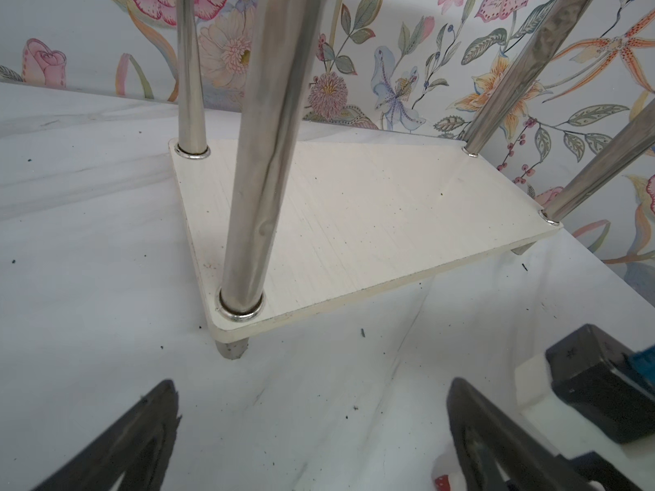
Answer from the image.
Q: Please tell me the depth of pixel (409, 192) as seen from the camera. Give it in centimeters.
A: around 33.8 centimeters
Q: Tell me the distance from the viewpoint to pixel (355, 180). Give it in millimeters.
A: around 314 millimeters
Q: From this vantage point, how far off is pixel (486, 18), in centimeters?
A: around 58.4 centimeters
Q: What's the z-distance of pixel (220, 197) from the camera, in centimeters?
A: around 22.8 centimeters
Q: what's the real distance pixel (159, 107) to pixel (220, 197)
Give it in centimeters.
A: around 28.3 centimeters
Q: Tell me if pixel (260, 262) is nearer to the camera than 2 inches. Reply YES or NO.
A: NO
